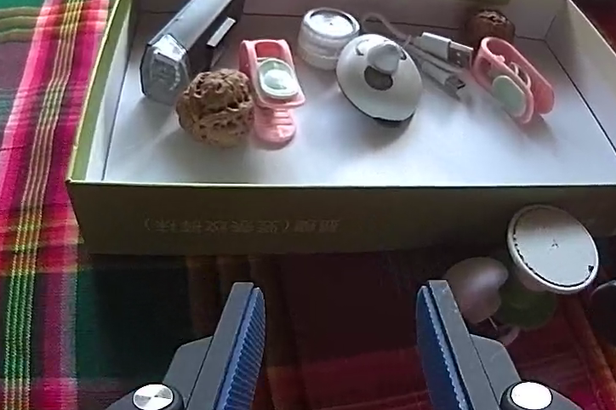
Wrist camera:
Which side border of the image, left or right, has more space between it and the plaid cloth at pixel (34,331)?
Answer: Right
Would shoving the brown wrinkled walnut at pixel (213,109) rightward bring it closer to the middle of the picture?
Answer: Yes
